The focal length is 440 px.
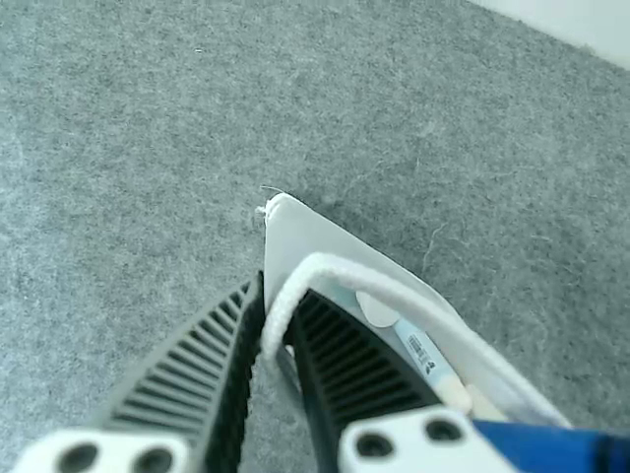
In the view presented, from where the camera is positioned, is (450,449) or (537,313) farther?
(537,313)

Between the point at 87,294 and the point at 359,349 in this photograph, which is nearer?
the point at 359,349

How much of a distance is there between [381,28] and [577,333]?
0.255 meters

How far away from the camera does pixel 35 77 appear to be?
0.282m

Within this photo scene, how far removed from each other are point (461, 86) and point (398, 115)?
5.6 cm

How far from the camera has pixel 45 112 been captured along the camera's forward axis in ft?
0.912

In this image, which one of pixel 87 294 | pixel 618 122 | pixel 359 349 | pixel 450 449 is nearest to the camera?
pixel 450 449

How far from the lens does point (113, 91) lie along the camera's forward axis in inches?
11.32

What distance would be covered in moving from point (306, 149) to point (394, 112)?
69mm

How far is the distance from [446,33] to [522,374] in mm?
249

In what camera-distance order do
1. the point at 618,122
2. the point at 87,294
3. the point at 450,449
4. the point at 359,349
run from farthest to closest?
the point at 618,122, the point at 87,294, the point at 359,349, the point at 450,449

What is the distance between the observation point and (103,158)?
277 mm

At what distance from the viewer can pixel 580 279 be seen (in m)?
0.311

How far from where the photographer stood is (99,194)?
27.1 cm

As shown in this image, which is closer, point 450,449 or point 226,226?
point 450,449

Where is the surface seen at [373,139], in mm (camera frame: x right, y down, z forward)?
(41, -69, 306)

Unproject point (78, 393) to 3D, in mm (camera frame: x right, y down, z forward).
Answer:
(-130, 85, 246)

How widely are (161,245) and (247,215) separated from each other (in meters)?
0.055

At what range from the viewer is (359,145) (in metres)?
0.304

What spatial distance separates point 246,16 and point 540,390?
1.058 ft

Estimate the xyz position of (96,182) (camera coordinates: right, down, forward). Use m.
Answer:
(-0.133, -0.035, 0.272)

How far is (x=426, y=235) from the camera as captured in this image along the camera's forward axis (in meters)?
0.297

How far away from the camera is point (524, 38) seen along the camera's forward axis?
0.344 metres
